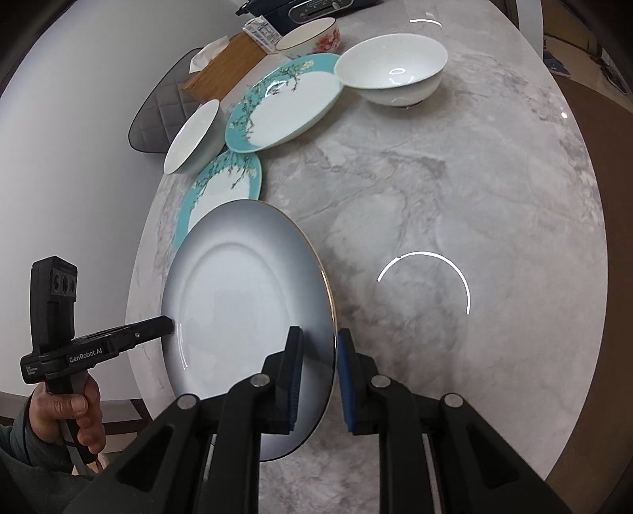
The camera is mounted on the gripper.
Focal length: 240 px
The marble table seen at (455, 189) is how far from the spot at (503, 189)? (Unit: m)
=> That's roughly 0.044 metres.
For this image, is the spot at (487, 118) less than 0.3 metres away from the camera?
=> Yes
Measure the straight-line distance from the spot at (139, 151) to the spot at (487, 118). (Unit: m)
=> Roughly 1.029 metres.
Please tell me the depth of the marble table seen at (455, 189) as seen from the camera. (Unit: m)
=> About 0.169 metres.
Depth of the spot at (241, 322) from the viewer? (Unit: m)
=> I'd say 0.160 metres.
